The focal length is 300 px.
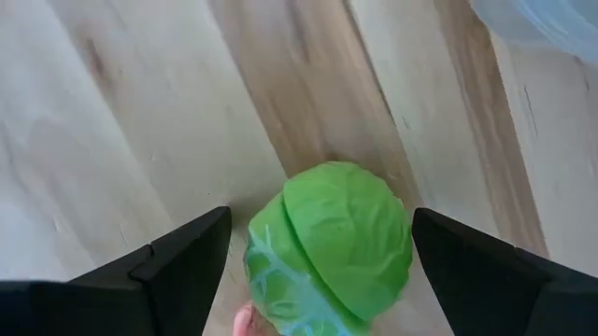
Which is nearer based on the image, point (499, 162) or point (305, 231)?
point (305, 231)

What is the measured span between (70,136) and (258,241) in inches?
2.75

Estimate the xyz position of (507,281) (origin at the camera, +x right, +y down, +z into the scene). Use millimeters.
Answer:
(45, 24, 66)

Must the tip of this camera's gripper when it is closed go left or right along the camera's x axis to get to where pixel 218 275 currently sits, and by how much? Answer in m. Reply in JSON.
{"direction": "left", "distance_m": 0.036}

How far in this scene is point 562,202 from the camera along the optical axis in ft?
0.399

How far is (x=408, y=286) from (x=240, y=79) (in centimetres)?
10.1

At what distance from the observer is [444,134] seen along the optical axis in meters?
0.110

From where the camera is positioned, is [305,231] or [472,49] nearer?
[305,231]

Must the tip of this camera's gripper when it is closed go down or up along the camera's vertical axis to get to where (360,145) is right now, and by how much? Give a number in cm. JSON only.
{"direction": "up", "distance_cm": 2.8}

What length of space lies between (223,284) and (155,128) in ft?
0.198

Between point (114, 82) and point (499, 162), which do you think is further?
point (499, 162)

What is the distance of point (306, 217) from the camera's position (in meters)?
0.085

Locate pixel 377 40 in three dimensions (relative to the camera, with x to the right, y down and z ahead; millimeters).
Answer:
(26, -44, 101)

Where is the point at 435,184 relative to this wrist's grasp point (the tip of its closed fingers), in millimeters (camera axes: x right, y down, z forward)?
(41, -14, 4)

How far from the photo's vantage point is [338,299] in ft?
0.277

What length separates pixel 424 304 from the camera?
12.3 cm

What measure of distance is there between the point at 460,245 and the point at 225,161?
7.6 centimetres

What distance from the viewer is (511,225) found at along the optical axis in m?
0.121

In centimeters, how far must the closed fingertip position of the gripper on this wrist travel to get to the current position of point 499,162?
7.0

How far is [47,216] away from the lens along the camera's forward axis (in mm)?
100

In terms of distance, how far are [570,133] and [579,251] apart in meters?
0.052

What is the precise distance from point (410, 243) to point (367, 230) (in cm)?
1.9

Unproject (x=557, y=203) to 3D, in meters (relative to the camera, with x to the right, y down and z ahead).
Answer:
(0.104, 0.013, 0.121)

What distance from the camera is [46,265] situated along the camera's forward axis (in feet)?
0.338

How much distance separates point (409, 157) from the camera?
110mm
